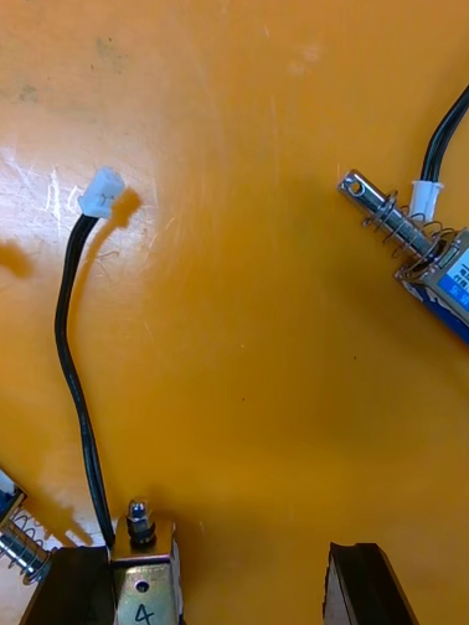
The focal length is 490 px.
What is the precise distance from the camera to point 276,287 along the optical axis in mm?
109

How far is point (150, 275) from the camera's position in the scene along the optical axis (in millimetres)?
108

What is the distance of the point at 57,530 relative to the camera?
115 millimetres

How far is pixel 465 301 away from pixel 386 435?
3.8 cm

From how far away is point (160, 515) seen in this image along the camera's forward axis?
11.6cm

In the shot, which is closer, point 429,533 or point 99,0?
point 99,0

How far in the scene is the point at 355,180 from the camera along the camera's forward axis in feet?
0.32

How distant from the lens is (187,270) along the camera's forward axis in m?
0.11

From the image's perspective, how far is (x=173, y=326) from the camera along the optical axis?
0.360 ft

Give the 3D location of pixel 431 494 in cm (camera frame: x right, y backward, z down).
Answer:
(4.8, -11.9, 4.5)

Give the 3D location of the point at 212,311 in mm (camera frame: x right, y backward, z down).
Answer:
(-5, -110, 0)

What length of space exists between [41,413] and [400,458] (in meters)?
0.09

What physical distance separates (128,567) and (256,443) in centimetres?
3.9

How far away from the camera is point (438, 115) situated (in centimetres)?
10.6

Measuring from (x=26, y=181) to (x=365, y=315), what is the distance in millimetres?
80

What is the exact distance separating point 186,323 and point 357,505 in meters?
0.06

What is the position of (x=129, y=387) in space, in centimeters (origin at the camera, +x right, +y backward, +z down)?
(-2.4, -11.1, 1.7)

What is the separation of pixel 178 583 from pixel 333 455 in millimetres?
47

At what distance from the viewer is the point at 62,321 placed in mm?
106
